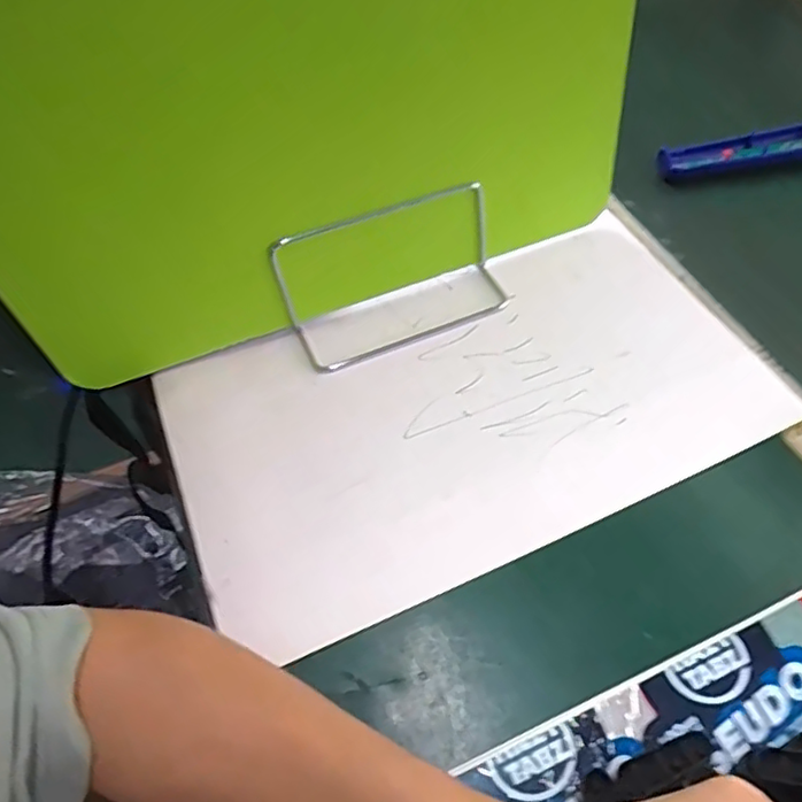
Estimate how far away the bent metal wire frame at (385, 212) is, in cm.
46.5
